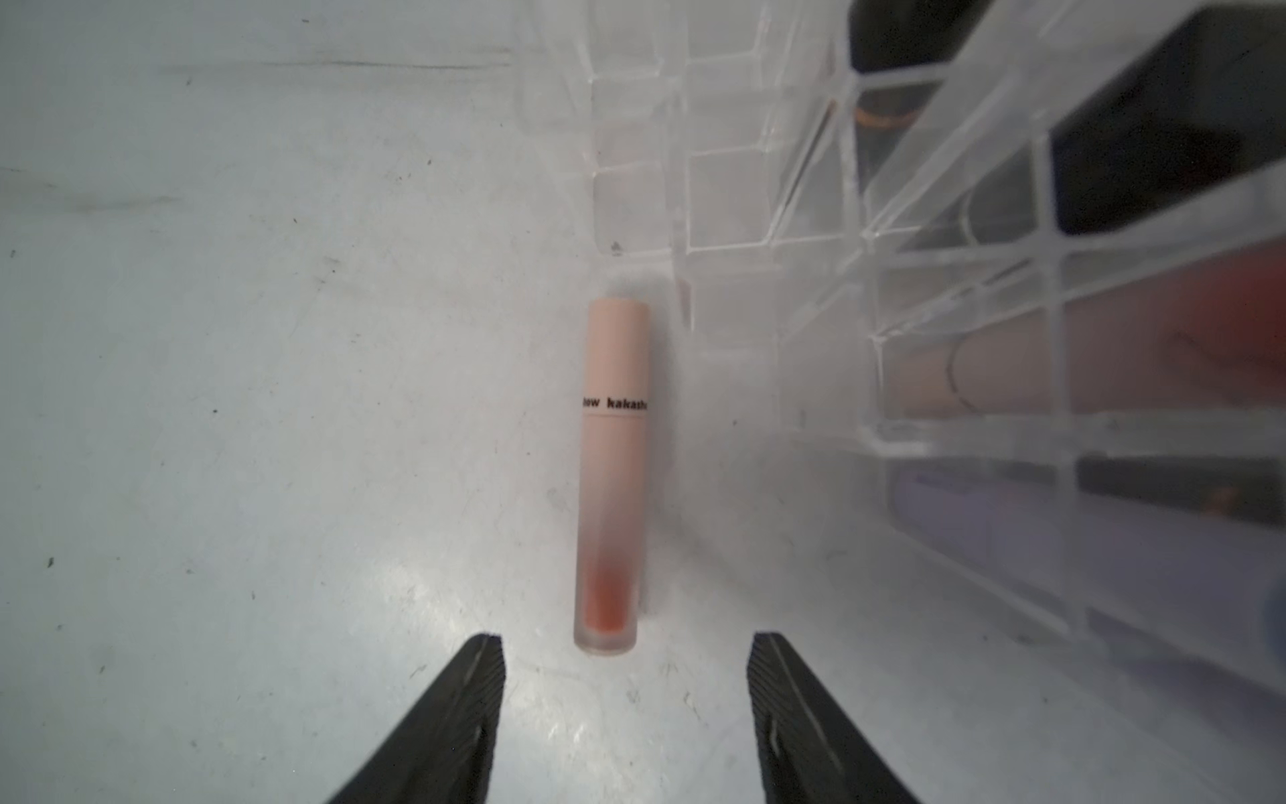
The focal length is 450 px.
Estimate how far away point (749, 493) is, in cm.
13.4
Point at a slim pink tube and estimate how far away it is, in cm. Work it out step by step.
Position in the image: (613, 406)
Edges: (580, 474), (644, 477)
Size in pixels = √((644 - 580)² + (477 - 474)²) = 64 px
Physical size ≈ 1.8 cm
Distance from the camera = focal length · physical size / size in pixels = 450 · 1.8 / 64 = 12.7 cm
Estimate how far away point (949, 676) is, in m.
0.123
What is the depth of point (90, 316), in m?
0.174
